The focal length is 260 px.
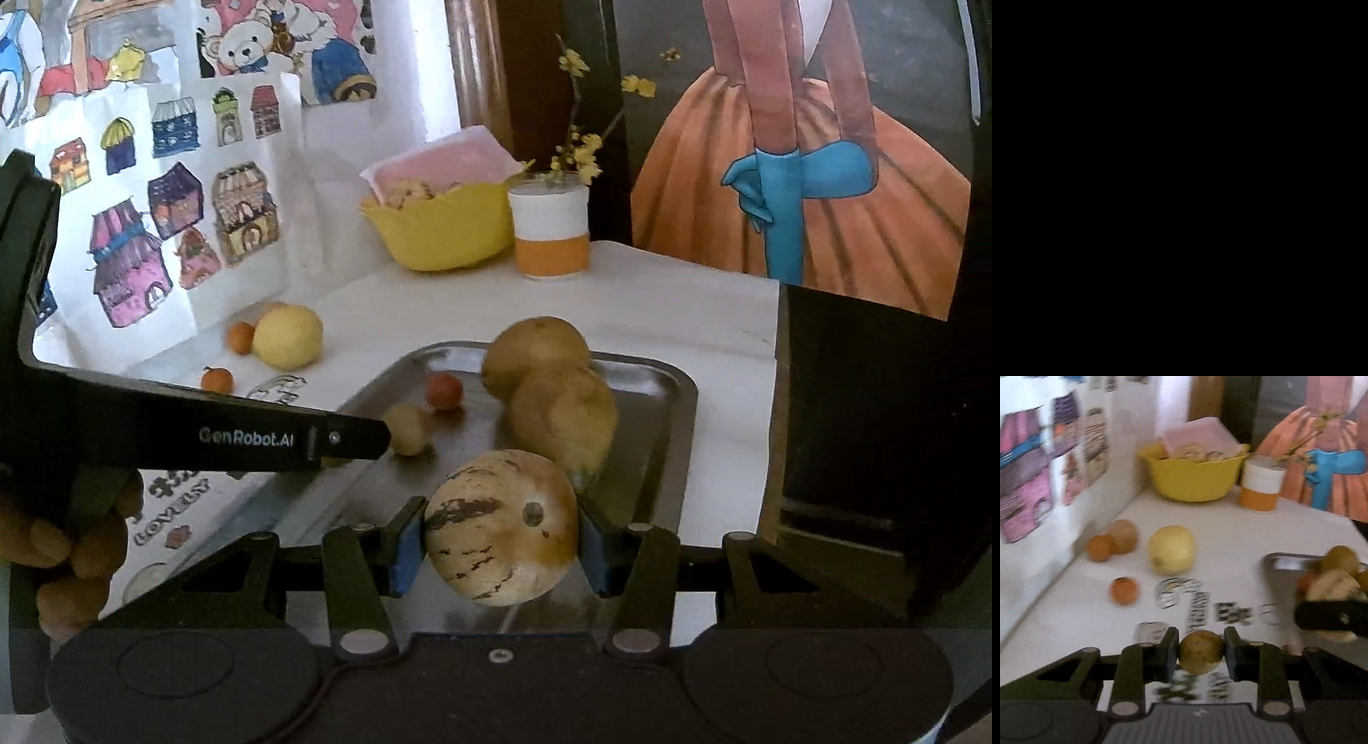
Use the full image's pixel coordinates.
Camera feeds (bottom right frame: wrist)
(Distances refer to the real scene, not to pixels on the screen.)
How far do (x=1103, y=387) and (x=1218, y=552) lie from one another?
0.930ft

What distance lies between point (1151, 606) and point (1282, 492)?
720 mm

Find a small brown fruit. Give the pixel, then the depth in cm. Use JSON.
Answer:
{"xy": [1201, 652], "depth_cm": 13.6}

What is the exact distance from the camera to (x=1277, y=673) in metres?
0.077

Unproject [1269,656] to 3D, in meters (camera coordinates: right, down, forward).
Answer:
(0.033, 0.038, 0.092)

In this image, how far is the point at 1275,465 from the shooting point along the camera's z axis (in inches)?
17.40

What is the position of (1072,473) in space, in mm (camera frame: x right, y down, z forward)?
(-123, -94, 252)

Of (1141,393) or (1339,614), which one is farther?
(1141,393)

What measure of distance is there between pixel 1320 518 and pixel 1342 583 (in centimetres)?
43.0

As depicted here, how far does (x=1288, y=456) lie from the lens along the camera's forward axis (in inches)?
16.28

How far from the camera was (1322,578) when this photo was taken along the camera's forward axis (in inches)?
5.84

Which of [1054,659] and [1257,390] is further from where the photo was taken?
[1257,390]

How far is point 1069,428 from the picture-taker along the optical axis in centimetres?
22.4

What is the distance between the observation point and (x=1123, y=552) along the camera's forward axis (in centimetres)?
33.0

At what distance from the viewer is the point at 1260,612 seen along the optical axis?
0.259m

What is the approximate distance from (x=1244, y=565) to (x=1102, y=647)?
0.677 feet

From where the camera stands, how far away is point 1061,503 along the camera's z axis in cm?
24.4

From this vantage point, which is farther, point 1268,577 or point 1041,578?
point 1268,577
